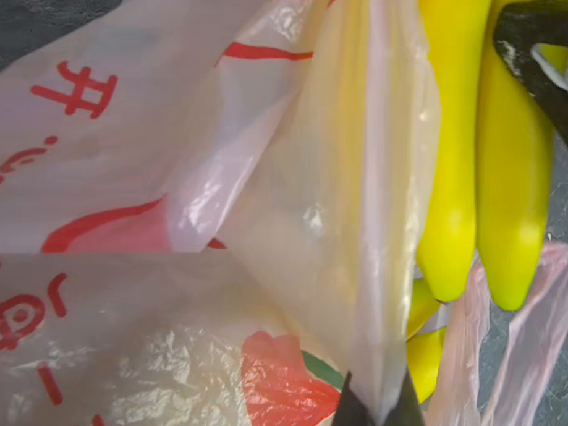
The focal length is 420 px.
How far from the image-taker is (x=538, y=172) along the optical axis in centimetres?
13.2

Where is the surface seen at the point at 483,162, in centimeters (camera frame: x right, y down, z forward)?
(7.3, -1.7, 13.9)

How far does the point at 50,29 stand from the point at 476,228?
0.285 meters

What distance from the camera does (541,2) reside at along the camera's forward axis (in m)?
0.106

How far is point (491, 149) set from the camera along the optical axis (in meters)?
0.136

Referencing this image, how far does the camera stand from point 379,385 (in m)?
0.082

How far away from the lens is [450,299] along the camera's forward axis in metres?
0.159

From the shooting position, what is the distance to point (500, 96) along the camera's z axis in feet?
0.425

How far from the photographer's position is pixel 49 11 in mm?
290

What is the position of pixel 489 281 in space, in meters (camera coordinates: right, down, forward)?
(0.082, 0.026, 0.157)

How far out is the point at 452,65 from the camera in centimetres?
12.4

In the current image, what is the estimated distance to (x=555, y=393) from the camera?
1.189 ft

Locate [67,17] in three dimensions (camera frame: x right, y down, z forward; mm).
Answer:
(-137, -121, 292)
